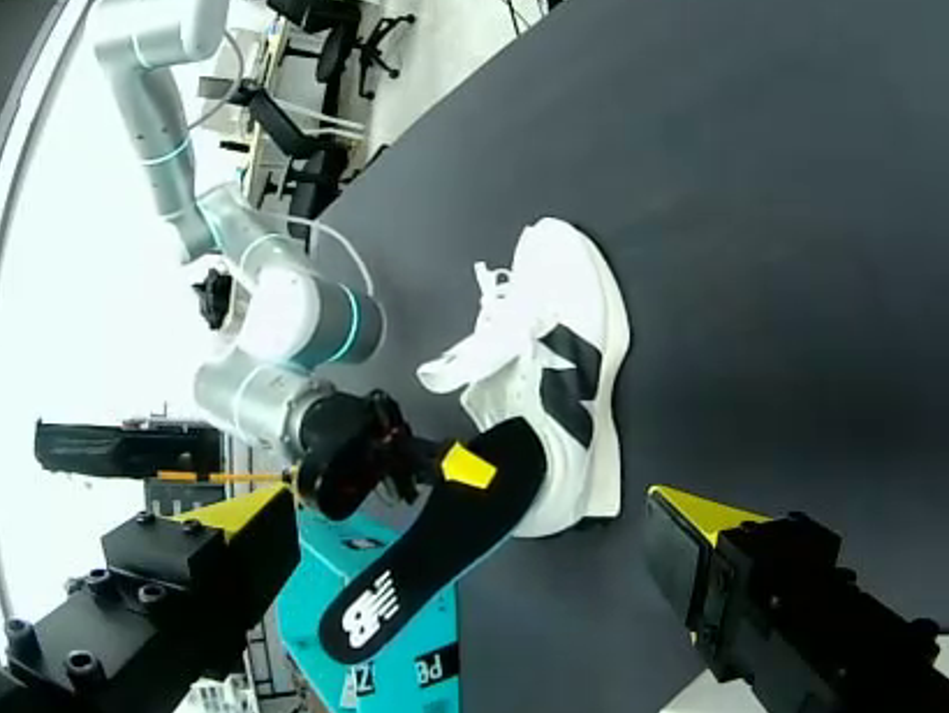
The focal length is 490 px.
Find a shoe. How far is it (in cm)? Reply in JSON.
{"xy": [540, 357], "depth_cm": 39.3}
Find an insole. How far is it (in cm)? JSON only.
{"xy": [468, 517], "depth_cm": 34.8}
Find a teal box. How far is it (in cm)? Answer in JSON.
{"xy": [396, 697], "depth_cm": 48.6}
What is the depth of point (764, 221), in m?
0.32
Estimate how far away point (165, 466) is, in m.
2.10
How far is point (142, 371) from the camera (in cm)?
265.3
